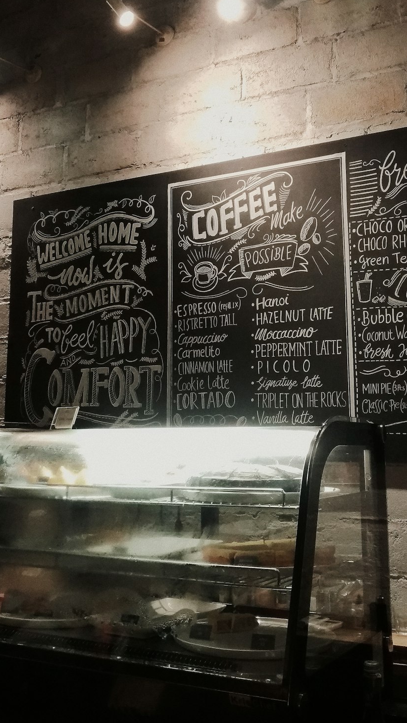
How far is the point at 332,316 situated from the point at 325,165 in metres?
0.60

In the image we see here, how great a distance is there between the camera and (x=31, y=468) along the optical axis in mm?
2409

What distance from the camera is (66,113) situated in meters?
3.46

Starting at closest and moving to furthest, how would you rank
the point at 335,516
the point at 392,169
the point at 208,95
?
the point at 335,516 → the point at 392,169 → the point at 208,95

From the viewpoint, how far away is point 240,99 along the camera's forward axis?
118 inches

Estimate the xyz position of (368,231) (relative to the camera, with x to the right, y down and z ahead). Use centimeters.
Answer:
(62, -49, 263)

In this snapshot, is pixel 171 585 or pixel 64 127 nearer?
pixel 171 585

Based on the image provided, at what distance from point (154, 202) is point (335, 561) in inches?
72.0

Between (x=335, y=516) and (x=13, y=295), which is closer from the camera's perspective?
(x=335, y=516)

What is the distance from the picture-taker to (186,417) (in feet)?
9.44

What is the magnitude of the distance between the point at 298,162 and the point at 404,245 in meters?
0.57

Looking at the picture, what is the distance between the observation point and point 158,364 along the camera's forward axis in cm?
298

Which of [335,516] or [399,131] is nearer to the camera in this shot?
[335,516]

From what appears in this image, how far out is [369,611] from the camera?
6.84 feet

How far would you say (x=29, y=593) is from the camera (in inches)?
86.1

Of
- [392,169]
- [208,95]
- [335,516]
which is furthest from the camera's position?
[208,95]

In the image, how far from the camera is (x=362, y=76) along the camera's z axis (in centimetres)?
275

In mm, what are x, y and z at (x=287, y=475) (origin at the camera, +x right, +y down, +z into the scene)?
(243, 330, 1993)

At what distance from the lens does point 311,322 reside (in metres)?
2.69

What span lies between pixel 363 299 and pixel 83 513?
4.22 feet

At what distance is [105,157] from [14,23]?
105cm

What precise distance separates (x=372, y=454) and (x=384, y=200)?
98cm

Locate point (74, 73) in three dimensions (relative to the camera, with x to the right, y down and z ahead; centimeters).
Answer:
(-64, -143, 348)
